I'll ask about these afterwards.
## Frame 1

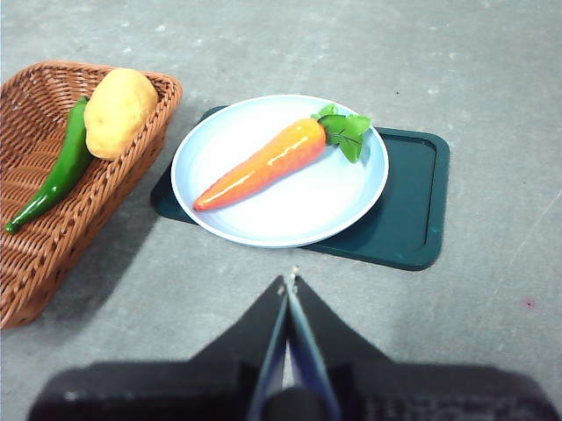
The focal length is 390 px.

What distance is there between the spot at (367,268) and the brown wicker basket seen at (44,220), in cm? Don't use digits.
Twenty-nine centimetres.
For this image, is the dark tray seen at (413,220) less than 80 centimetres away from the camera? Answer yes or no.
Yes.
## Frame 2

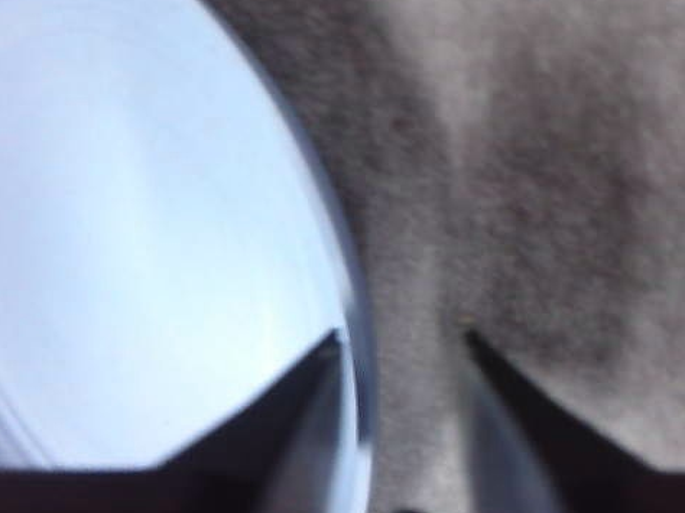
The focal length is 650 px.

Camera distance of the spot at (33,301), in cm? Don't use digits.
Nineteen centimetres.
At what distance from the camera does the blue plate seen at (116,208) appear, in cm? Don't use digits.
Seventeen centimetres.
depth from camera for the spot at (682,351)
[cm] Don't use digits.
Eleven centimetres.
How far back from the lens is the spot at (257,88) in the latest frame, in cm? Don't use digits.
Fourteen centimetres.
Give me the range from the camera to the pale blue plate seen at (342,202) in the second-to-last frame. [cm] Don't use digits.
Thirty-five centimetres.
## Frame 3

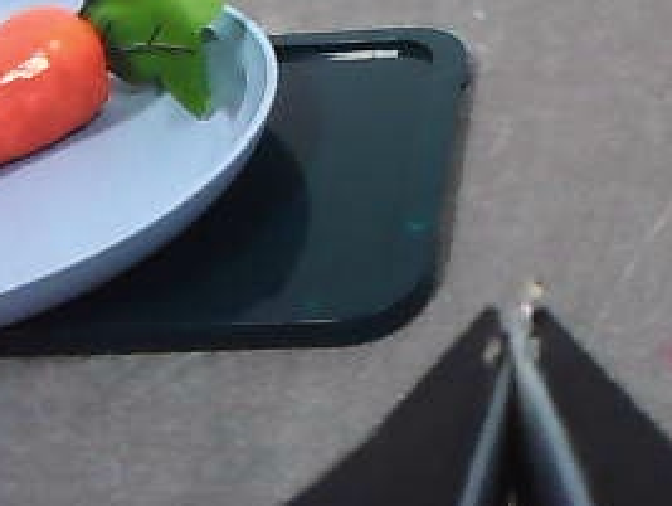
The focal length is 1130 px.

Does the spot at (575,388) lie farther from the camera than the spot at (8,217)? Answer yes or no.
No.
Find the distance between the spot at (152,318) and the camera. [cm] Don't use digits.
Thirty-two centimetres.
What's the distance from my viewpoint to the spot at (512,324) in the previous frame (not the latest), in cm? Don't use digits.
Thirteen centimetres.
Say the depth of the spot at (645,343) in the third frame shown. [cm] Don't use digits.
Twenty-nine centimetres.
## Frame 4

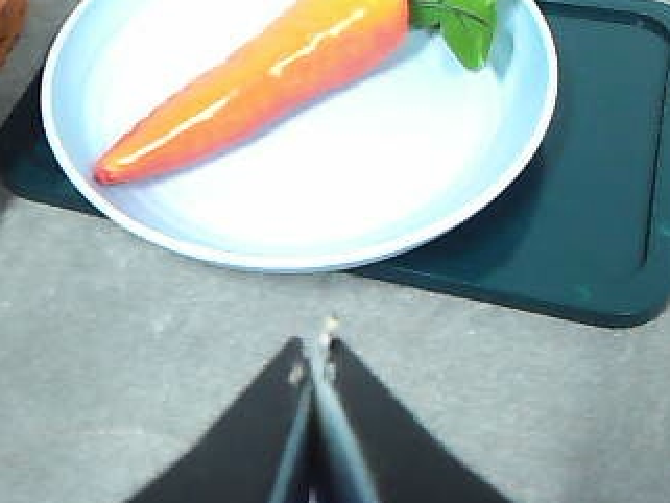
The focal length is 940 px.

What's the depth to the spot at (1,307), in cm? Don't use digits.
Thirty-four centimetres.
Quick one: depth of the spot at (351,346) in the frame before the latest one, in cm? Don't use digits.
Thirty-one centimetres.
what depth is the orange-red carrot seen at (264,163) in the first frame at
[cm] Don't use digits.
Thirty-five centimetres.
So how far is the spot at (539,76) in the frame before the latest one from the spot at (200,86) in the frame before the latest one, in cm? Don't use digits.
Twelve centimetres.
